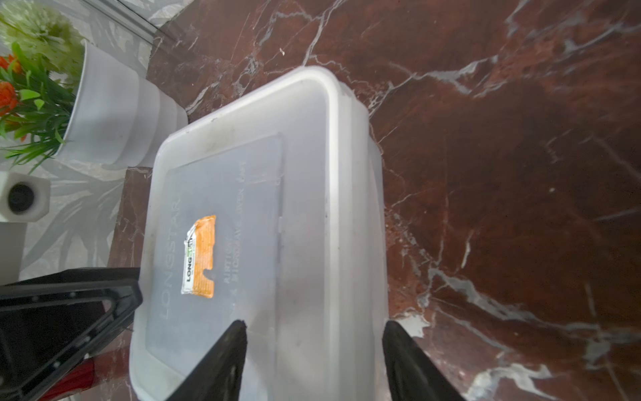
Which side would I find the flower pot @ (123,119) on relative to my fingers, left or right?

My answer: left.

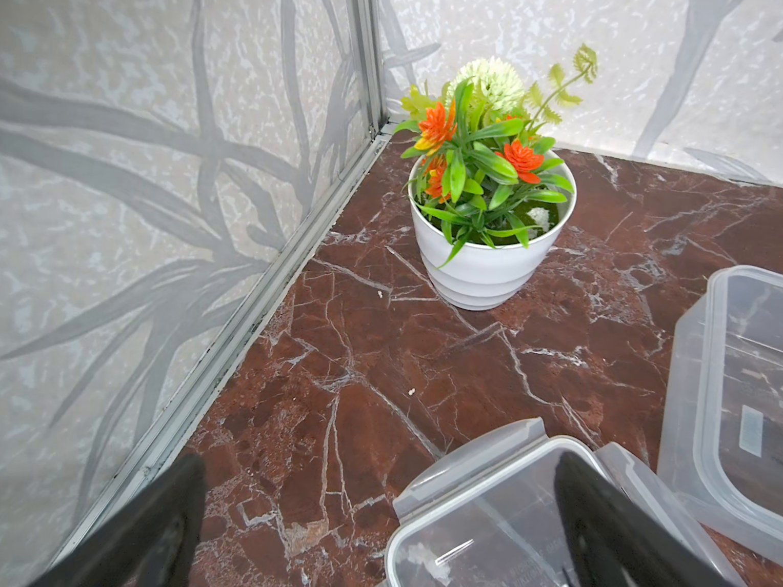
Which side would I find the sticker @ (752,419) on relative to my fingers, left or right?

My answer: right.

